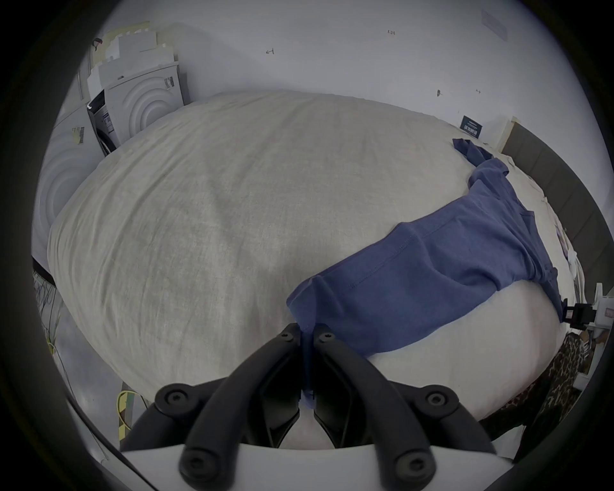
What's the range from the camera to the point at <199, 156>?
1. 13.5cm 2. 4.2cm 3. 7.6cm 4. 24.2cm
4

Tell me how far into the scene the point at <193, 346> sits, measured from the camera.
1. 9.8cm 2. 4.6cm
1

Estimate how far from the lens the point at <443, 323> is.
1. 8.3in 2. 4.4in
2

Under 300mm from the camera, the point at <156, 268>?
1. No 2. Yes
2

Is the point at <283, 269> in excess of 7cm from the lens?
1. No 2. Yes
2

